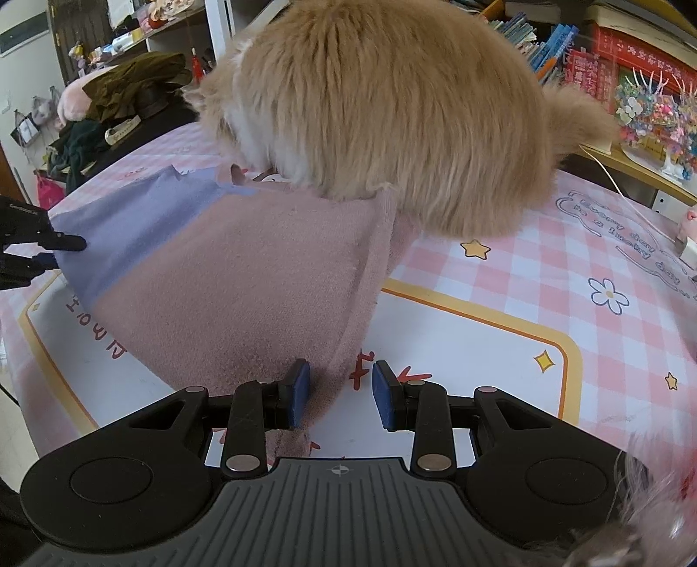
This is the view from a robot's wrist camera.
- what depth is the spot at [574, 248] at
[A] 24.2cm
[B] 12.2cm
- [A] 24.2cm
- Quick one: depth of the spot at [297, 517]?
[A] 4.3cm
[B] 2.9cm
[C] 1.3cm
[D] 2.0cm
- [A] 4.3cm
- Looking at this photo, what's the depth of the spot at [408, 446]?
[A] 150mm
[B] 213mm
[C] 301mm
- [A] 150mm
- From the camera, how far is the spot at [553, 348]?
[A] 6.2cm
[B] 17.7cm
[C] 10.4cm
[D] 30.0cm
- [B] 17.7cm
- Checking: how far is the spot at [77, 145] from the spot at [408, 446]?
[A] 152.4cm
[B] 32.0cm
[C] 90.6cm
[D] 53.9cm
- [C] 90.6cm
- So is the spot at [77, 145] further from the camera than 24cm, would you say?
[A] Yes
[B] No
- [A] Yes
